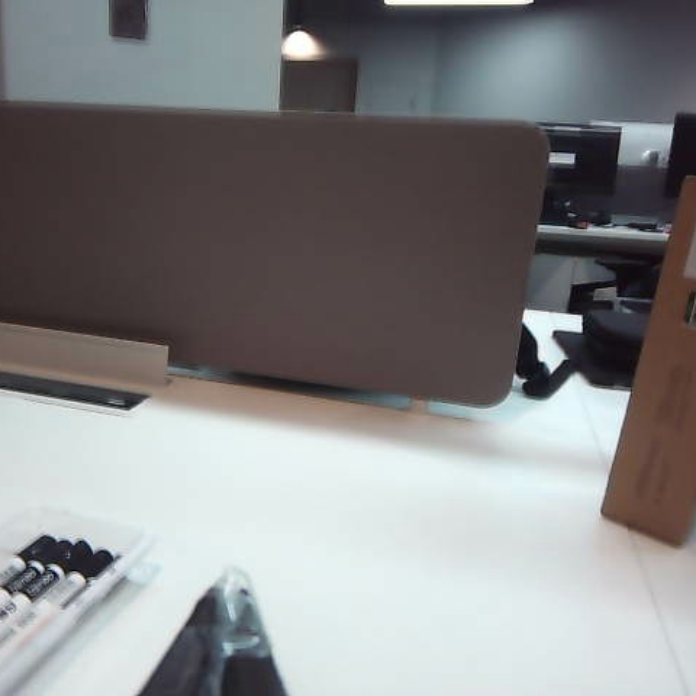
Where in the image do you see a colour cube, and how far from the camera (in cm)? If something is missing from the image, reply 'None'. None
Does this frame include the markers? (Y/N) Y
